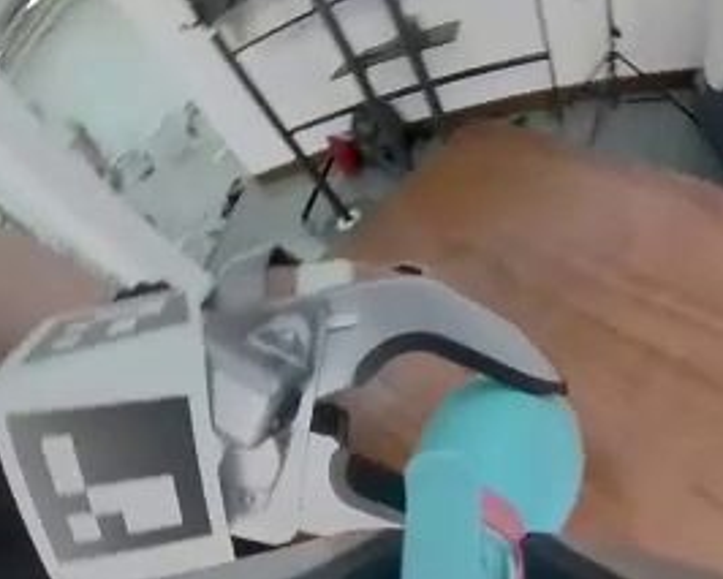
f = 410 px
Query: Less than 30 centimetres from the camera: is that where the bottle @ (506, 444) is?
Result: yep
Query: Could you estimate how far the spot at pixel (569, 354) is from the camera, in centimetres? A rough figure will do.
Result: It's roughly 33 centimetres from the lens.
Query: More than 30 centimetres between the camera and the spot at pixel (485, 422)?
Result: nope
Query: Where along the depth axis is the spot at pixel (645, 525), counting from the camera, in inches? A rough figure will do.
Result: 9 inches from the camera.
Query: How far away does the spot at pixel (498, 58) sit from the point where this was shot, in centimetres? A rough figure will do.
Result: It's roughly 133 centimetres from the lens.
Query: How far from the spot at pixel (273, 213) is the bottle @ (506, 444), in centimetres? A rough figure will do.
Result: About 223 centimetres apart.
